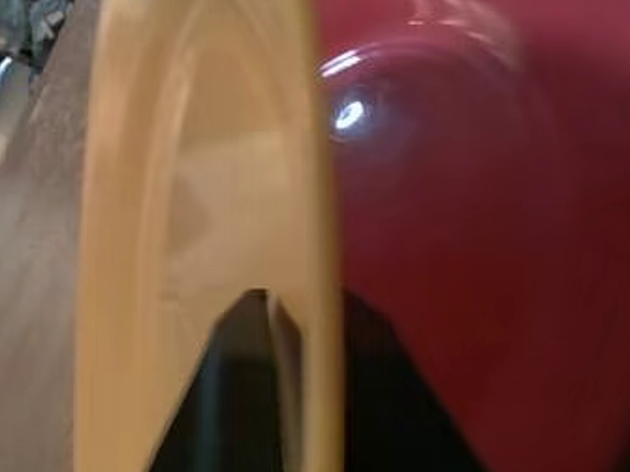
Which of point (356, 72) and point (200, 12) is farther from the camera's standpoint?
point (356, 72)

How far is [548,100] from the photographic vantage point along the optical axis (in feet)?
0.516

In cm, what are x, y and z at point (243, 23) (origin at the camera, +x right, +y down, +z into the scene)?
(-1.4, -4.1, 14.3)

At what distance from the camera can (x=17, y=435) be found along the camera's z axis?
34.5 cm

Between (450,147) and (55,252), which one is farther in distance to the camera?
(55,252)

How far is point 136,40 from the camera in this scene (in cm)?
18.3

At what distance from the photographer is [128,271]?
0.200 metres

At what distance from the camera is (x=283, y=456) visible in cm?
7.3

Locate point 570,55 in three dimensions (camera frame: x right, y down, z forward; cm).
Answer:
(5.0, -3.6, 15.5)

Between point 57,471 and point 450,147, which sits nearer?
point 450,147

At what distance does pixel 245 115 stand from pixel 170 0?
0.042 meters

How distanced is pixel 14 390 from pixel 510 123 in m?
0.302

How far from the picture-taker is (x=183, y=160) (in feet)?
0.568

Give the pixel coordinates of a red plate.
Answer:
(510, 243)

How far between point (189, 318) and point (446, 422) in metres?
0.100

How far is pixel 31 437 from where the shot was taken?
0.330m

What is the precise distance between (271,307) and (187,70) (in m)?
0.091

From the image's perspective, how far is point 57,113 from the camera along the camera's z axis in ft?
1.604
